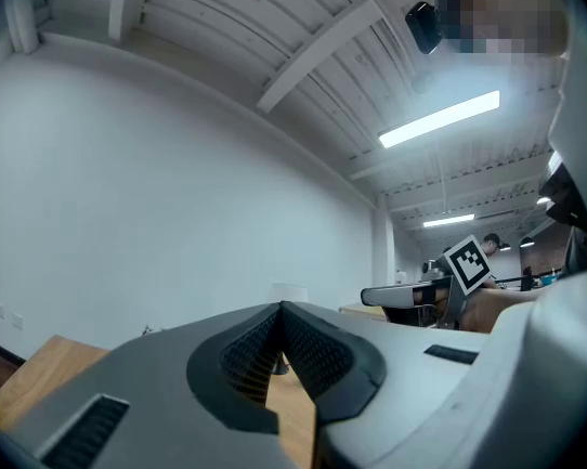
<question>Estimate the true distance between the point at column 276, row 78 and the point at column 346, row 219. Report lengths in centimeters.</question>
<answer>178.8</answer>
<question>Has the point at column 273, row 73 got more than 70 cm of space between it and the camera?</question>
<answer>Yes.</answer>
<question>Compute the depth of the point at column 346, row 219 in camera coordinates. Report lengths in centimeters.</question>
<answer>214.4</answer>
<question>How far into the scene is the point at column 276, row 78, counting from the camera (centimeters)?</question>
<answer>93.3</answer>
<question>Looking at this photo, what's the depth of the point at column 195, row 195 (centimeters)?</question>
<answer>98.3</answer>
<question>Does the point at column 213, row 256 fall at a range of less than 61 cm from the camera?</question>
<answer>No.</answer>
